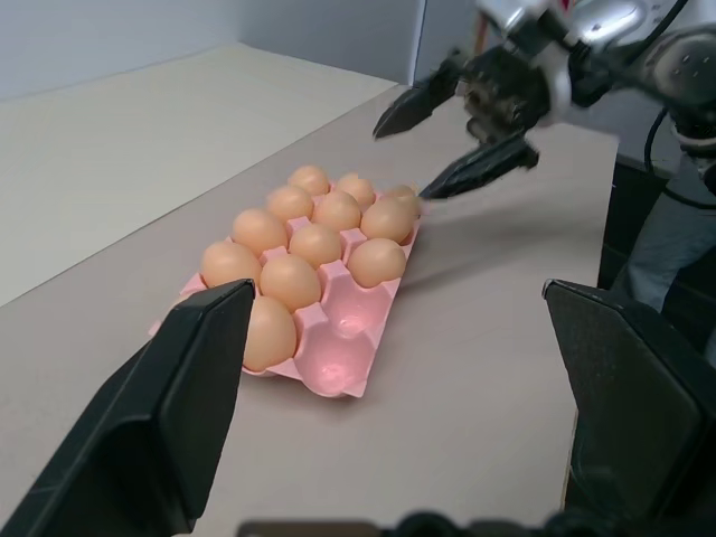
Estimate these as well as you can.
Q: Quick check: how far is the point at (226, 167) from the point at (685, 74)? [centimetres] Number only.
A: 41.9
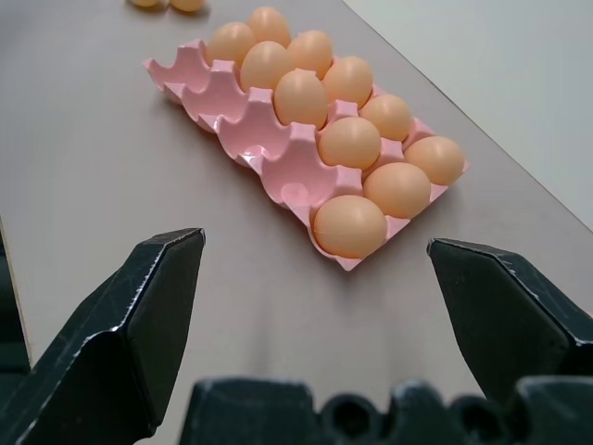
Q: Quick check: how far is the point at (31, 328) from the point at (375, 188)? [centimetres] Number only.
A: 21.1
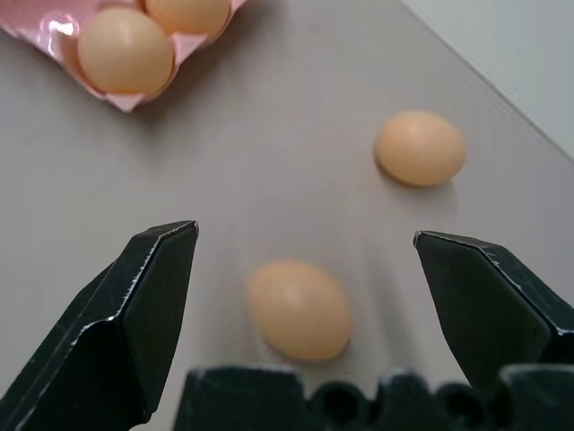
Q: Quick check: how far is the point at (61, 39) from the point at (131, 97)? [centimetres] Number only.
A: 3.9
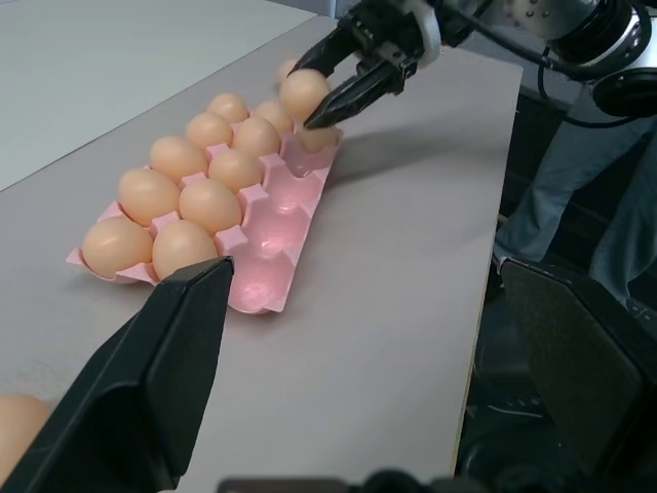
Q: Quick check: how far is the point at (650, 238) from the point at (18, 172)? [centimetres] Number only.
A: 129.5
